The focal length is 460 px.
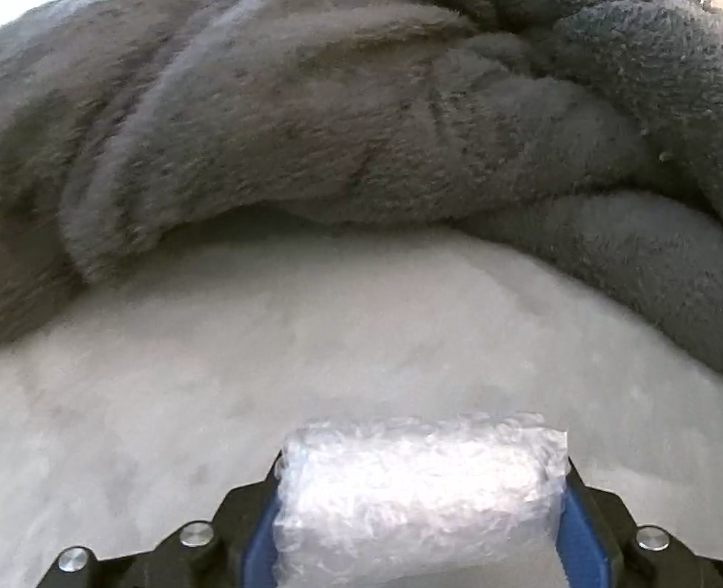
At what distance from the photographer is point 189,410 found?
0.158 meters

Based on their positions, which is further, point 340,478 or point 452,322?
point 452,322

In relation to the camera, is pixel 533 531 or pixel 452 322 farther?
pixel 452 322

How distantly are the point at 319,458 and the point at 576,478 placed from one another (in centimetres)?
5.9

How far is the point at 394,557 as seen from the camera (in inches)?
3.28

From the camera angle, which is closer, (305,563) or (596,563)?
(596,563)

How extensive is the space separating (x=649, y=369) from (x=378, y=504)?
14.9 centimetres

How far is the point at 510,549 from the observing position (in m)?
0.085

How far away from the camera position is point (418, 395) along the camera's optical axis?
164mm

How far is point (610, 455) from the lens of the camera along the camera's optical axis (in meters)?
0.140

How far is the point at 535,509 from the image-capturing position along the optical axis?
0.084 meters

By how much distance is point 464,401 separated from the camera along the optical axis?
0.161m

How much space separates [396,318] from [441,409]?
0.048 meters

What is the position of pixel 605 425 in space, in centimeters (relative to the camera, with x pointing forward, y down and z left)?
(15.0, 4.9, -9.2)

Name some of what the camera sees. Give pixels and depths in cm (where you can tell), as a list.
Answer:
- pale grey plush bed cover (203, 396): 16.3 cm
- bunched dark grey fleece blanket (351, 122)

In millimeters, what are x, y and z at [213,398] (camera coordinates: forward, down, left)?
(162, 38, 57)

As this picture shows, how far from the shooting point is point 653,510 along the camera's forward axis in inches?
4.80

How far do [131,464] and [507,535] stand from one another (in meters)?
0.128
